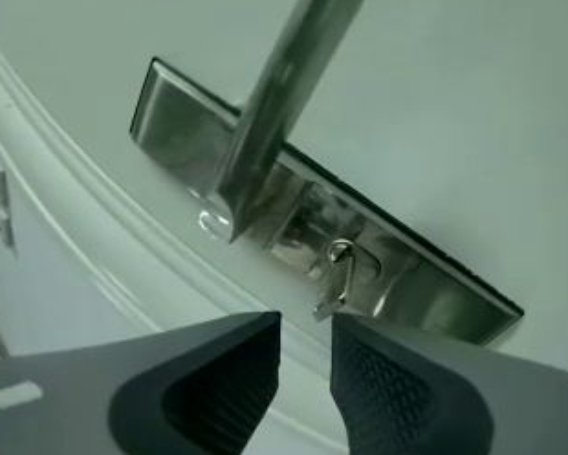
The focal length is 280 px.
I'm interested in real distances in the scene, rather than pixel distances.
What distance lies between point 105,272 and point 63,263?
0.507 ft

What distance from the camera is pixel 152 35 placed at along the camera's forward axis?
0.163m

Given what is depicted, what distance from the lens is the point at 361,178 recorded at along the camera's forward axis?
0.158 meters

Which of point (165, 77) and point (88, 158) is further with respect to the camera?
point (88, 158)

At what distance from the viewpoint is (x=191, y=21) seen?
5.86 inches

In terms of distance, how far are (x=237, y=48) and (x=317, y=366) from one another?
0.257m

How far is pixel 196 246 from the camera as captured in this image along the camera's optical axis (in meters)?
0.233

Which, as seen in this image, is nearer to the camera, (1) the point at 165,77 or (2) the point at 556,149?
(2) the point at 556,149

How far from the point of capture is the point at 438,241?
0.522 feet

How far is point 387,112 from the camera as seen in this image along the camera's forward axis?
137mm

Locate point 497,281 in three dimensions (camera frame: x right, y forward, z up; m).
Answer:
(0.141, 0.156, -0.041)

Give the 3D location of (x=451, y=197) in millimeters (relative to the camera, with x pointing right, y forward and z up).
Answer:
(98, 145, 15)

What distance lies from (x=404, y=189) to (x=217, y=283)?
0.170 m

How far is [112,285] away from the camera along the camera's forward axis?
26.8 cm

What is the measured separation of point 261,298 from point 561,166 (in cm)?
23.1

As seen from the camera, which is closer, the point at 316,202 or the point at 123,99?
the point at 316,202

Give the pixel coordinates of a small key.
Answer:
[343,263]

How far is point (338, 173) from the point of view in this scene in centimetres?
16.1
